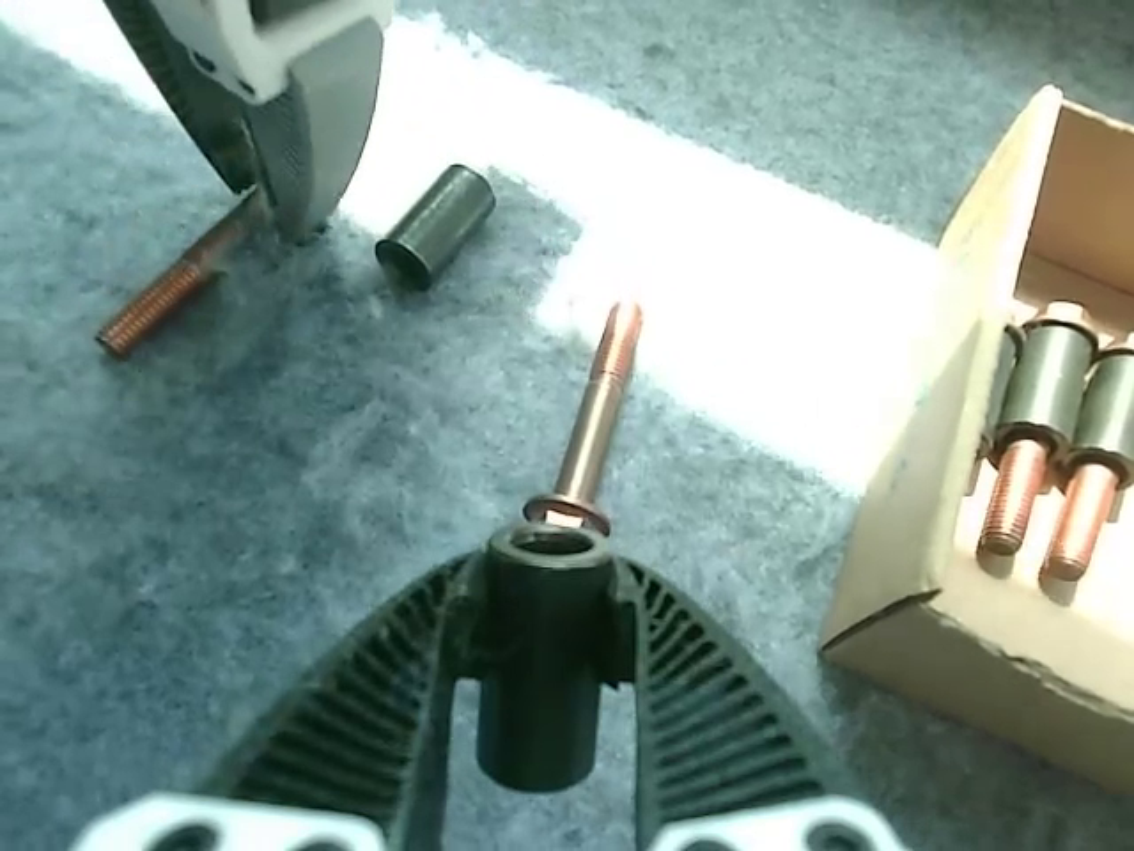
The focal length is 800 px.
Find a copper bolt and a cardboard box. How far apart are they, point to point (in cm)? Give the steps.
Copper bolt: pixel (1021, 477), depth ≈ 19.7 cm
Cardboard box: pixel (1017, 656), depth ≈ 13.7 cm
Difference across the image ≈ 4.3 cm
Depth difference = 19.7 - 13.7 = 6.0 cm
Straight-line distance = √(difference across the image² + depth difference²) = √(4.3² + 6.0²) = 7.4 cm
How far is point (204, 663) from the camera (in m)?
0.166
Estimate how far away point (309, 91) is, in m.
0.157
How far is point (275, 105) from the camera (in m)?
0.163
